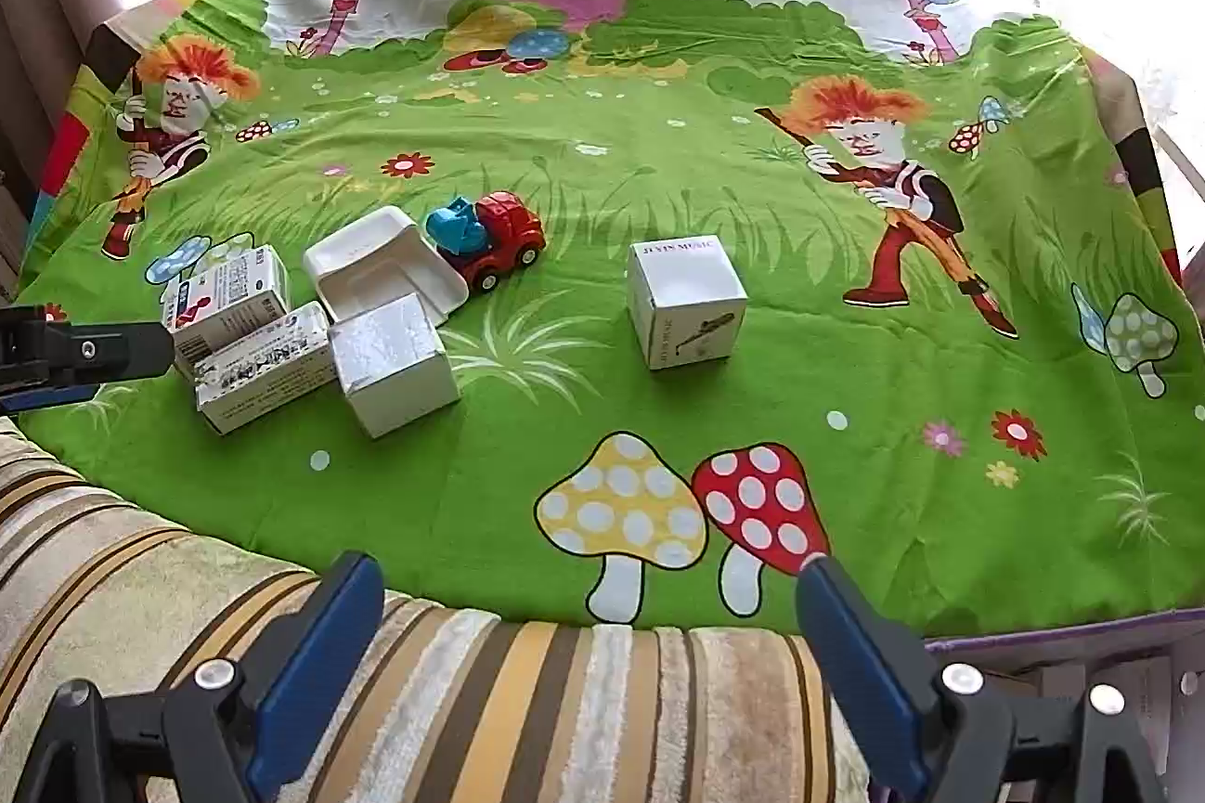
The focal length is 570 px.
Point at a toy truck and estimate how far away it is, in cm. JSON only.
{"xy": [495, 239], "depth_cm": 27.7}
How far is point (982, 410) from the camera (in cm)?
23.8
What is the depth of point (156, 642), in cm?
12.1
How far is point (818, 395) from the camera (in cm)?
24.6
